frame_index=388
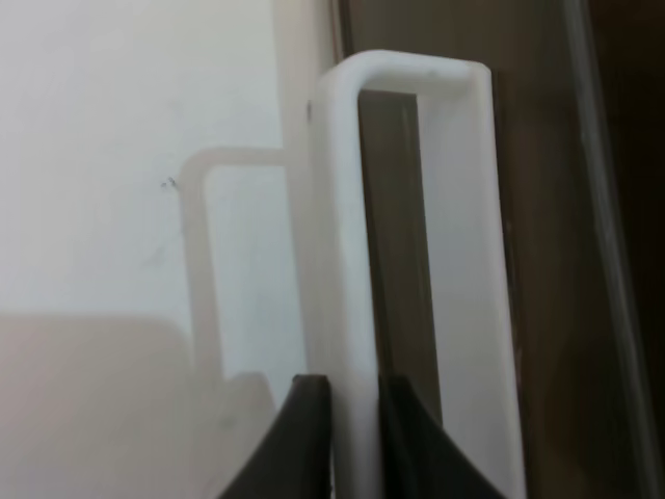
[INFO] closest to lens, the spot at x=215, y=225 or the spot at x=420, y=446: the spot at x=420, y=446
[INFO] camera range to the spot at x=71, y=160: 14.6 cm
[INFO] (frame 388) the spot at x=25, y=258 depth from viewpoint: 13.9 cm
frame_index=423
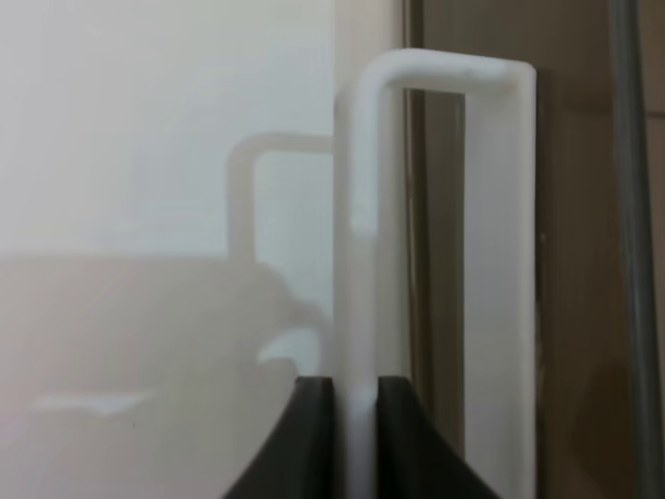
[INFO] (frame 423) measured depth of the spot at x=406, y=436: 9.5 cm
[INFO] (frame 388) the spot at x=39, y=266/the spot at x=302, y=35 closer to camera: the spot at x=39, y=266
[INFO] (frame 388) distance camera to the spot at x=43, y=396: 13.7 cm
